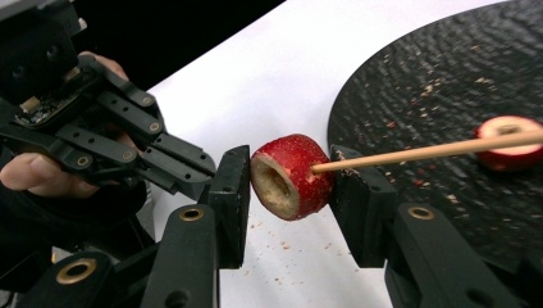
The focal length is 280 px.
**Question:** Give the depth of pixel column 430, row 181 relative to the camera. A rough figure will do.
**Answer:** 155 millimeters from the camera.

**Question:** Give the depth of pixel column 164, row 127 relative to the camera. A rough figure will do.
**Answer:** 160 millimeters from the camera.

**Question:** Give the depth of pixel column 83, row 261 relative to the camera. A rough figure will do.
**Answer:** 56 millimeters from the camera.

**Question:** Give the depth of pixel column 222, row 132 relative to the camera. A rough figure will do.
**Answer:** 306 millimeters from the camera.

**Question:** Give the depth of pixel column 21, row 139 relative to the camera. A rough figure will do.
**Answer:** 154 millimeters from the camera.

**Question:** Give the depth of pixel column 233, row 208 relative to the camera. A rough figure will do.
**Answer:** 72 millimeters from the camera.

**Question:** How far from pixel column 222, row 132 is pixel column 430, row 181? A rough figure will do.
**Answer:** Best guess: 211 millimeters.

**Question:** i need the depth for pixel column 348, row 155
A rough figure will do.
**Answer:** Around 87 millimeters.

